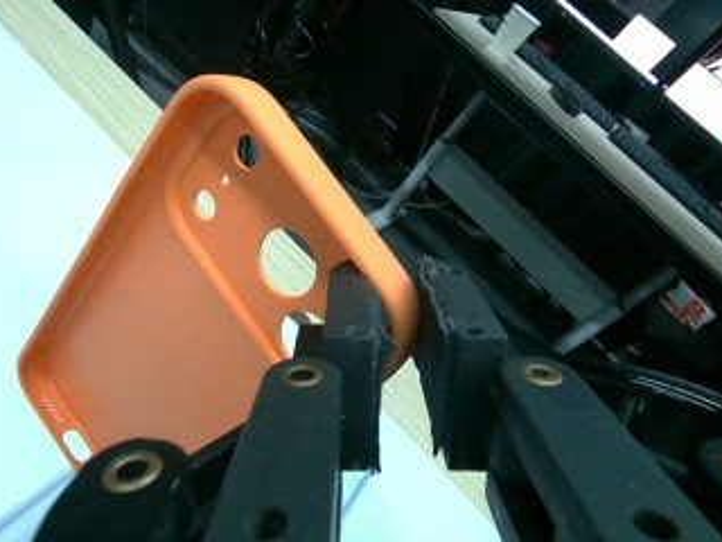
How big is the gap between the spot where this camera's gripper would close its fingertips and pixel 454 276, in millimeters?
20

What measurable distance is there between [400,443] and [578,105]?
101.7cm

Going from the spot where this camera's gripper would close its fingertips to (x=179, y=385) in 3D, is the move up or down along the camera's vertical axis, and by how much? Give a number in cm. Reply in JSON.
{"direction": "down", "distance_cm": 3.1}

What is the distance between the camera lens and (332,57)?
1.955 m

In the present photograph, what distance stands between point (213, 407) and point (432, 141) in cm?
178.0

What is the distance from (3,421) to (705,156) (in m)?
1.676

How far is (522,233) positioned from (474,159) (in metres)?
0.299

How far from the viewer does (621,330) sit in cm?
168.8

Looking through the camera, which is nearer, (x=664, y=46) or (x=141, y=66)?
(x=664, y=46)

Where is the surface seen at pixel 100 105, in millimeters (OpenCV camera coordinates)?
(-248, -158, 460)

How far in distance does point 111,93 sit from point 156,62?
1382 millimetres

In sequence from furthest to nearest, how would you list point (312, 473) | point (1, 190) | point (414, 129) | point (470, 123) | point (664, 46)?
point (414, 129) → point (470, 123) → point (664, 46) → point (1, 190) → point (312, 473)

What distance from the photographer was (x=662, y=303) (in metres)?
1.671

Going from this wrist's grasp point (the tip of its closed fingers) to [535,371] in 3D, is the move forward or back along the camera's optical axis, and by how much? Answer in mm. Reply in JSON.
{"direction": "back", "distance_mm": 41}

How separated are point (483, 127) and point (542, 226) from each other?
37.6 cm

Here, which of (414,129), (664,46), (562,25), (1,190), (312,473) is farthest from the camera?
(414,129)

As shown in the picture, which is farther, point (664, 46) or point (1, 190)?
point (664, 46)

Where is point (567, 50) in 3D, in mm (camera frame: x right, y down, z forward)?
(611, -652, 1452)

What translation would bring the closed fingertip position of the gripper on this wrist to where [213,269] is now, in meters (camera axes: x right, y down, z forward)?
(-0.046, -0.007, 0.016)

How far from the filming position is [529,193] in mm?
1729

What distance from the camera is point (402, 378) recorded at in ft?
1.405

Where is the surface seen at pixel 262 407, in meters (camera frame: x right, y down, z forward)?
(-0.012, 0.017, 0.062)

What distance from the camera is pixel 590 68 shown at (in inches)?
58.68

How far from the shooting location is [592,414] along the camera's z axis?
6.1cm

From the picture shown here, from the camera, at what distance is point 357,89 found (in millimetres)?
1929

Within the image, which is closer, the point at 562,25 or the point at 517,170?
the point at 562,25

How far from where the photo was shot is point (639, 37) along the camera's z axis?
1272mm
